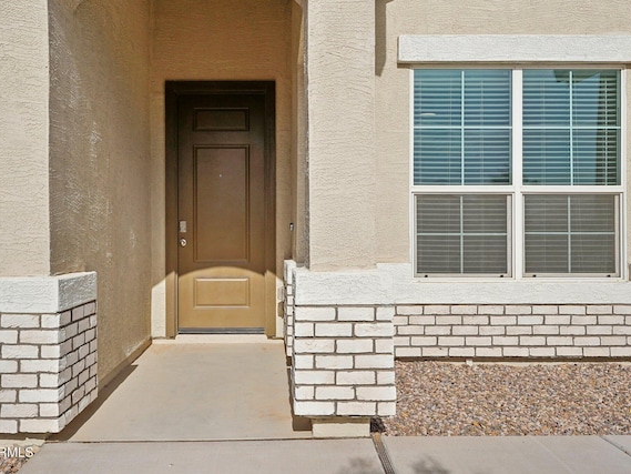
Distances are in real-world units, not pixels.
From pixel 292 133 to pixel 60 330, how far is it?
10.7 feet

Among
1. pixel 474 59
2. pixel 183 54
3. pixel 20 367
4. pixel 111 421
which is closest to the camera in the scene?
pixel 20 367

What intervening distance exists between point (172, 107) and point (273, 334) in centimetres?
280

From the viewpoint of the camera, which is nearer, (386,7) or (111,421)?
(111,421)

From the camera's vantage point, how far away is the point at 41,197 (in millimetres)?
2851

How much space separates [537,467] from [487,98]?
10.7ft

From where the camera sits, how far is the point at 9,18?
111 inches

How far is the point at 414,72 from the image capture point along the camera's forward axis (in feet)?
15.3

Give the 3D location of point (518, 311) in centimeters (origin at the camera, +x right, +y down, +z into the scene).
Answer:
(191, 70, 463)

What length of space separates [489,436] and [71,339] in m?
2.68

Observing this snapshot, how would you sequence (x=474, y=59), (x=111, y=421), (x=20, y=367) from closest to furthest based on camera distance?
(x=20, y=367)
(x=111, y=421)
(x=474, y=59)

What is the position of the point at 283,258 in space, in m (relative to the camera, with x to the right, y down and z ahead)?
(-0.36, 0.23, 5.45)

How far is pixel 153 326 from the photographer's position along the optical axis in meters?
5.39

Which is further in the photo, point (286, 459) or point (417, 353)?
point (417, 353)

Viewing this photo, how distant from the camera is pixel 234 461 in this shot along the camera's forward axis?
9.04ft

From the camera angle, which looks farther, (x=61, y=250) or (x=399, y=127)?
(x=399, y=127)

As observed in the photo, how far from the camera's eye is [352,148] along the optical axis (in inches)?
118

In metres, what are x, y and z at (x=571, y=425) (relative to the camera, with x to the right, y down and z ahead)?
(1.73, 1.28, 3.34)

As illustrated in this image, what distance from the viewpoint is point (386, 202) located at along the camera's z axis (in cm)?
463

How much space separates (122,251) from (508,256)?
141 inches

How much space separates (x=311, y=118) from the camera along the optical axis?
2996 mm

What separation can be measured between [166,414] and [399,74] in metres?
3.54

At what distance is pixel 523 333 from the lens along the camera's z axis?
15.2 feet
